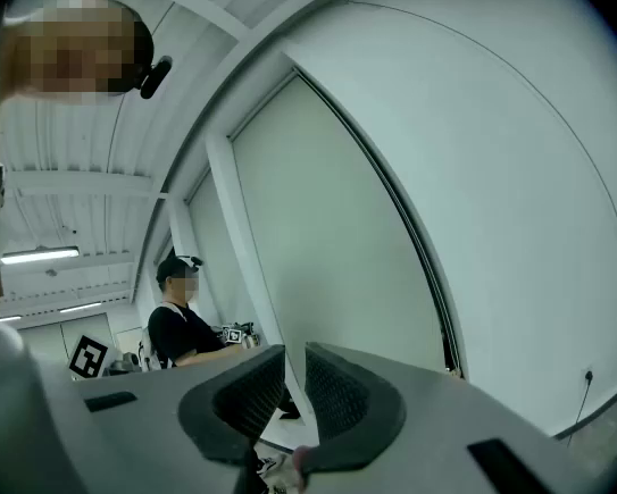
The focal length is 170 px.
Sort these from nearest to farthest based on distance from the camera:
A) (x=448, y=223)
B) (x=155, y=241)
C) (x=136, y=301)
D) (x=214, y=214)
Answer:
(x=448, y=223) → (x=214, y=214) → (x=155, y=241) → (x=136, y=301)

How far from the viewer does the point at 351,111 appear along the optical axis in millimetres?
598

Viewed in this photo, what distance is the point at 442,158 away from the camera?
0.459m

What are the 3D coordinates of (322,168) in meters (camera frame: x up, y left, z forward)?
(0.387, -0.070, 0.817)

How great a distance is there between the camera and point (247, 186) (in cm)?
107.7

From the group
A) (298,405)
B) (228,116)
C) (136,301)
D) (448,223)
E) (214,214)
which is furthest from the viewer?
(136,301)

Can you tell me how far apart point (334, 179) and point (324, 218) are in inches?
7.43

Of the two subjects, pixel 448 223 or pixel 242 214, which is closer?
pixel 448 223

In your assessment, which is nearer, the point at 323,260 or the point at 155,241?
the point at 323,260

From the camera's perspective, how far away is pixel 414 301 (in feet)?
2.016

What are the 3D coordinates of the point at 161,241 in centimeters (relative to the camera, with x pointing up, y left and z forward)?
(12.5, 221.9, 210.2)

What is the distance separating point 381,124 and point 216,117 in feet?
3.997

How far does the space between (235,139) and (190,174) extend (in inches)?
25.29

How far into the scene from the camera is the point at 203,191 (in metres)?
1.471

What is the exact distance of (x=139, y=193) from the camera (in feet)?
4.311

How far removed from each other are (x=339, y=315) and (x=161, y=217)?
2397mm

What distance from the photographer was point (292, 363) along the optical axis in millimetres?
844

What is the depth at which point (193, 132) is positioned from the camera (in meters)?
1.189

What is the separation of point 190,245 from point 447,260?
191.6 cm

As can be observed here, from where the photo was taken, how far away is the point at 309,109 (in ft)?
2.822

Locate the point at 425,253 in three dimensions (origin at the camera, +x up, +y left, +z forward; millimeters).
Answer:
(-21, -472, 629)

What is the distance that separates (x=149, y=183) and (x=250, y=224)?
153.0 centimetres
